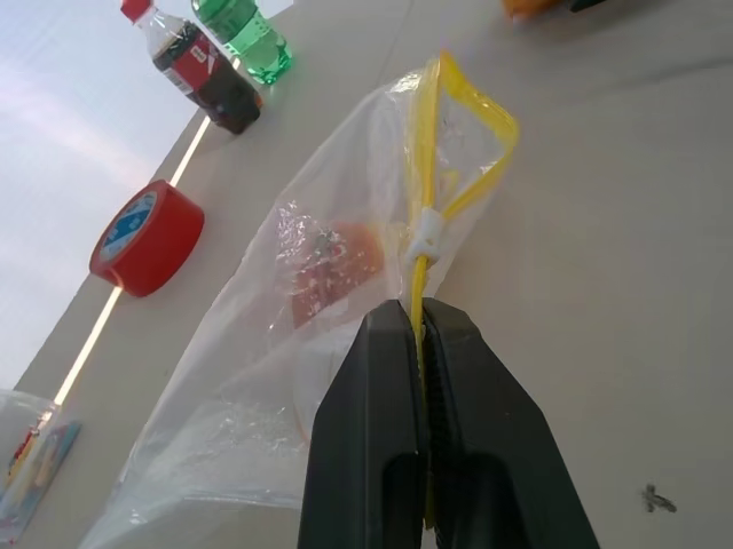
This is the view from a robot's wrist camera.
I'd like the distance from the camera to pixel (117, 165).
About 76.1 cm.
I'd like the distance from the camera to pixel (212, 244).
About 42.1 cm.
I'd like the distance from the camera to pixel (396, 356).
About 7.2 cm.
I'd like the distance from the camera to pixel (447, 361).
About 7.1 cm.
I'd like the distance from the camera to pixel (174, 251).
About 41.6 cm.
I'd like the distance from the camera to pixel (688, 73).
About 20.3 cm.
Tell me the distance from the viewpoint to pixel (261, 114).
Close to 54.3 cm.
